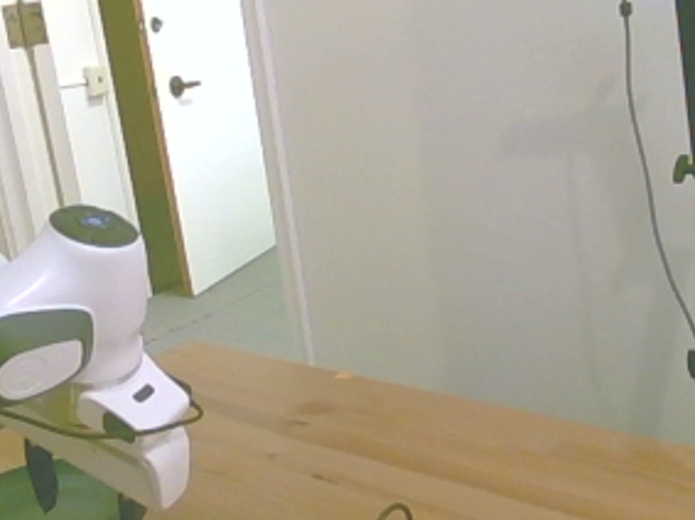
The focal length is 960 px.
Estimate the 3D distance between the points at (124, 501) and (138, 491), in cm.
3.8
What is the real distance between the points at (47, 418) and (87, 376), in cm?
10.8
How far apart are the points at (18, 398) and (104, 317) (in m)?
0.087
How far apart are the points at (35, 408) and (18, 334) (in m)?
0.199
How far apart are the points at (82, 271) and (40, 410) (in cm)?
20.4
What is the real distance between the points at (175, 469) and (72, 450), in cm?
10.5
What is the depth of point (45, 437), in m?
0.864
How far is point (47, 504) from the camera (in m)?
0.923
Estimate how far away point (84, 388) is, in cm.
77.7
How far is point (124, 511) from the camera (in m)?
0.864
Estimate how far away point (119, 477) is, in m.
0.835
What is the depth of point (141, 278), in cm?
75.7
